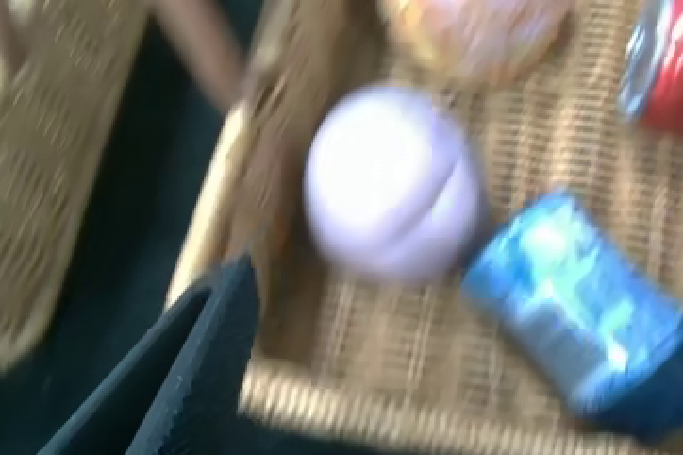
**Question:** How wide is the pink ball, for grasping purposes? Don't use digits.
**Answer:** six centimetres

